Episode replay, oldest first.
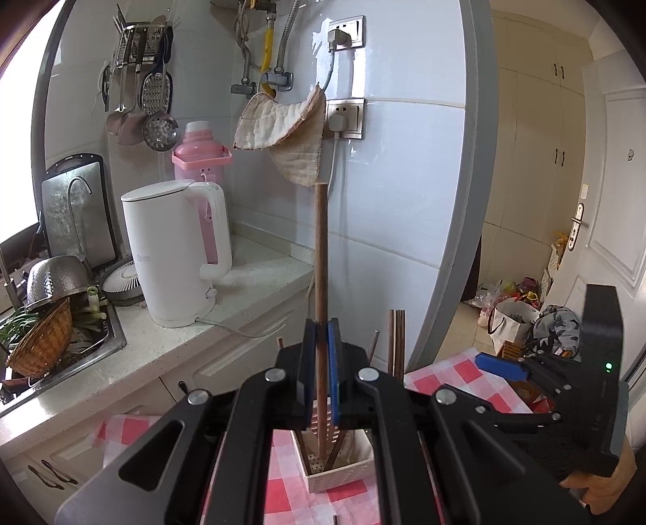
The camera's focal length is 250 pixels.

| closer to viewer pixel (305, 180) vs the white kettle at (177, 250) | white kettle at (177, 250) |
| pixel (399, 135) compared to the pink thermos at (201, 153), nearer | pixel (399, 135) |
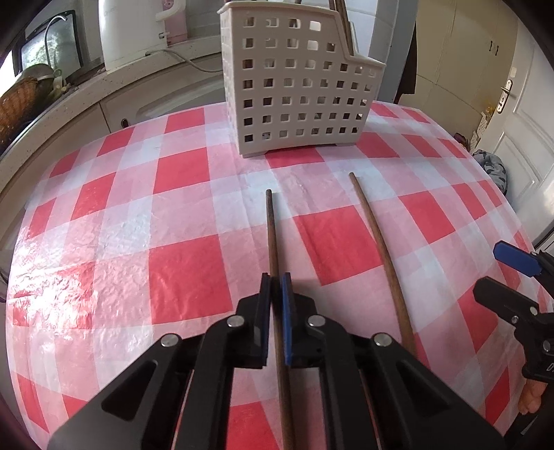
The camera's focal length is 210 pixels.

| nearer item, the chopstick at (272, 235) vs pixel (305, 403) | pixel (305, 403) |
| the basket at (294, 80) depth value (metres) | 0.146 |
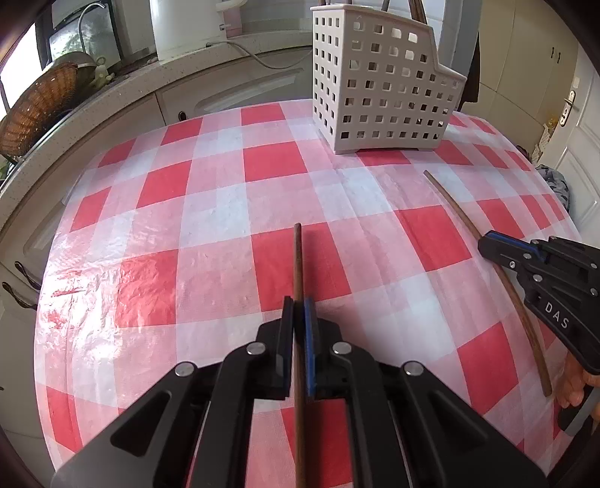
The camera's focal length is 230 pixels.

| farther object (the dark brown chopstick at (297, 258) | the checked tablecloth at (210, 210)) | checked tablecloth |
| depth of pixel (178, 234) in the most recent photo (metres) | 0.164 |
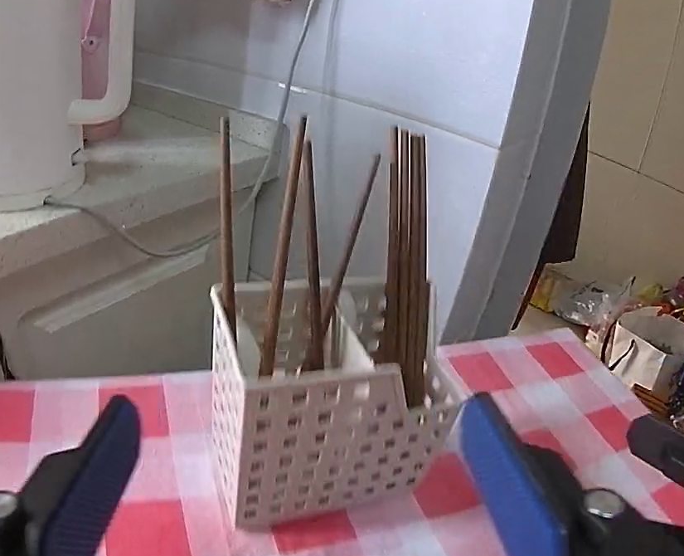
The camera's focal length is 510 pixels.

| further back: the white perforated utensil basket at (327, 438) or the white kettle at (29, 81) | white kettle |
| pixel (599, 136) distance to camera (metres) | 2.015 |
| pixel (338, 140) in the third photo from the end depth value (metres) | 0.218 |
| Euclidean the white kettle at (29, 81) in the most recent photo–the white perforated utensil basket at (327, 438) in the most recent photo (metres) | 0.405 |
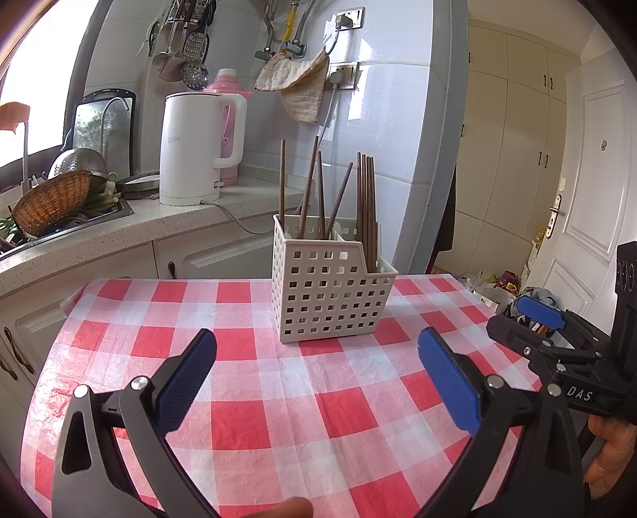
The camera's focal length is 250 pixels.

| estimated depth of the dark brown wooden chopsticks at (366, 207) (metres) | 0.338 |
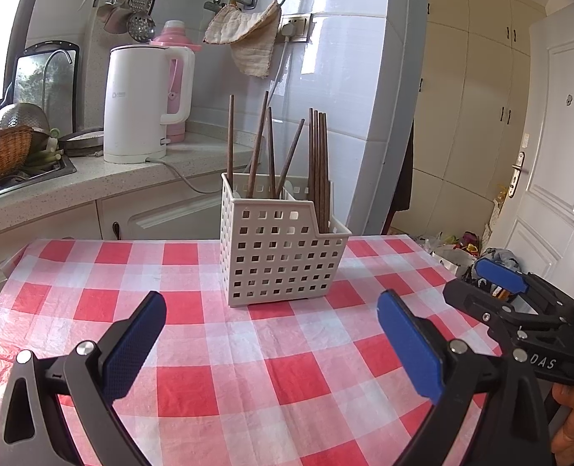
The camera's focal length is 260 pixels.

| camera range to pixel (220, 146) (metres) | 0.676 |
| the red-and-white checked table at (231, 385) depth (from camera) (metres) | 0.217 |
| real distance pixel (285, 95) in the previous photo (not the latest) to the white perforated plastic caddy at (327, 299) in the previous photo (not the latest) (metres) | 0.597 |
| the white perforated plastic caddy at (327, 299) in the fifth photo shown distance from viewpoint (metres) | 0.289 |
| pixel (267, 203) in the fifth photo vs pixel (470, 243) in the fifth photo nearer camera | pixel (267, 203) in the fifth photo |
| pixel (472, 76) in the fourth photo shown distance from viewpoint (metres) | 0.518 |
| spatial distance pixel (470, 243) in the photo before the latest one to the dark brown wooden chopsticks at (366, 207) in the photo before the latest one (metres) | 2.152 |
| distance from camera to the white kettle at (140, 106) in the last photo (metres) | 0.405 |
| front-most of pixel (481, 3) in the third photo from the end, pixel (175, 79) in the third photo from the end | pixel (481, 3) in the third photo from the end |
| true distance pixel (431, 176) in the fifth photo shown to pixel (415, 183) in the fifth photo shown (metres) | 0.148 |
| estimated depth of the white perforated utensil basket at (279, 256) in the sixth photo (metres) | 0.291 |
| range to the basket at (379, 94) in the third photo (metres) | 0.164 |
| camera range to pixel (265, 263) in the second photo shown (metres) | 0.141 |
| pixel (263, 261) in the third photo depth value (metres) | 0.152 |
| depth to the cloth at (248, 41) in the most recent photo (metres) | 0.530 |
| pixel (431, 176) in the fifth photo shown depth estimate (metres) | 0.642 |
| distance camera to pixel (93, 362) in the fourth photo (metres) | 0.586 |
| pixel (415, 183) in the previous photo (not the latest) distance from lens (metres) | 0.548 |
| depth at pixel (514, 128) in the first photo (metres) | 1.333 |
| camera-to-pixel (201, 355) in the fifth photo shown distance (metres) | 0.096 |
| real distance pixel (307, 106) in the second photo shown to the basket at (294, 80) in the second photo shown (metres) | 0.031 |
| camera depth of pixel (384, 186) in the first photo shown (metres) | 0.463 |
